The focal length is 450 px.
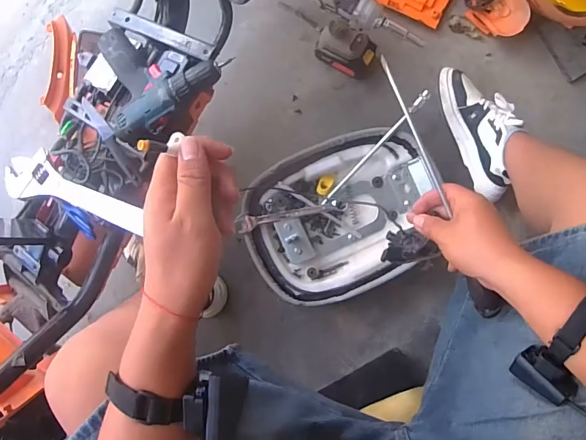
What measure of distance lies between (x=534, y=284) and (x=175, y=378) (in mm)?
312

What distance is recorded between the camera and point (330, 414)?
48.5 centimetres

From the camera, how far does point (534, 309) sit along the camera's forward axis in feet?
1.198

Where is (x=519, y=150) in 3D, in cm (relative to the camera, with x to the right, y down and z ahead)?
(39.7, -11.6, 71.7)

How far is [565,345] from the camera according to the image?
342 millimetres

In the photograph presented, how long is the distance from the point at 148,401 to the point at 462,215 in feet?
1.092

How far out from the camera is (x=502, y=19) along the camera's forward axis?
2.854 feet

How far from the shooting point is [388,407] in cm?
57.4

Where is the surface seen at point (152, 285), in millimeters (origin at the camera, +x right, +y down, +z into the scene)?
(-101, 48, 313)

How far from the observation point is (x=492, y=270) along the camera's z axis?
394mm

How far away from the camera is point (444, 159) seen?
2.918 ft

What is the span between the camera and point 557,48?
34.64 inches

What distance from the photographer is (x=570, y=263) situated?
1.348 ft

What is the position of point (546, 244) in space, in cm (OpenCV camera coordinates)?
(27.9, 3.5, 44.5)
